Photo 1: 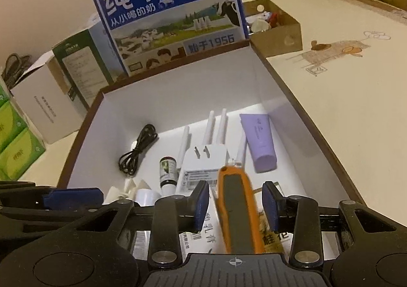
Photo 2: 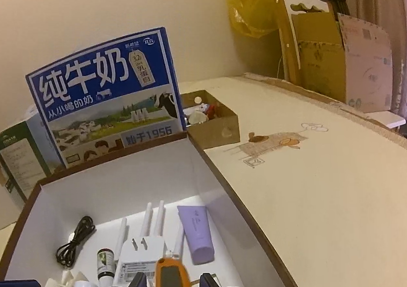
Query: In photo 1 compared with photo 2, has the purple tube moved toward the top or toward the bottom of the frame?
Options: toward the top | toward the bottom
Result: toward the top
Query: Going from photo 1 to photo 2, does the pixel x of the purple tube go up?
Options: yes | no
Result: no
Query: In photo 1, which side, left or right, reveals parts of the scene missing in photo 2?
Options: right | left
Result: left
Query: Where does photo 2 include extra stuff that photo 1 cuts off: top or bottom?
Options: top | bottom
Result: top
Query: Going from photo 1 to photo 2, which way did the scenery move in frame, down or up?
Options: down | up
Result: down
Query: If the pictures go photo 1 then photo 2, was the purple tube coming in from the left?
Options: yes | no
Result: no
